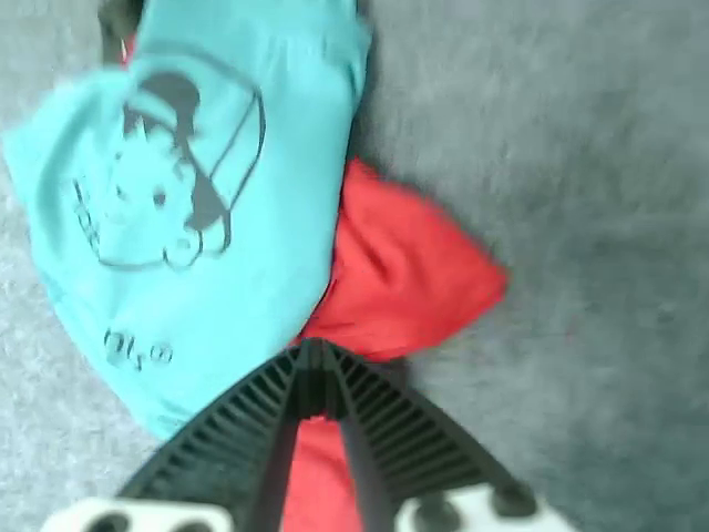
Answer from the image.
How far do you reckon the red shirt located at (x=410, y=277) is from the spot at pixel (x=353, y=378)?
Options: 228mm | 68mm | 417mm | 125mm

125mm

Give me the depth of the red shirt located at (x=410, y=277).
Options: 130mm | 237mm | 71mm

237mm

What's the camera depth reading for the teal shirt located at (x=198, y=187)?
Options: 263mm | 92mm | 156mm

263mm

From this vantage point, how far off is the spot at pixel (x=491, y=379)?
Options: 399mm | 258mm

258mm

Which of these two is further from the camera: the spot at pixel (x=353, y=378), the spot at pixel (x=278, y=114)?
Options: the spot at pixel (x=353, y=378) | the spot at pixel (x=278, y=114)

the spot at pixel (x=278, y=114)

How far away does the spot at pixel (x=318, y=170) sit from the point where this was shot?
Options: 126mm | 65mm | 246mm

246mm

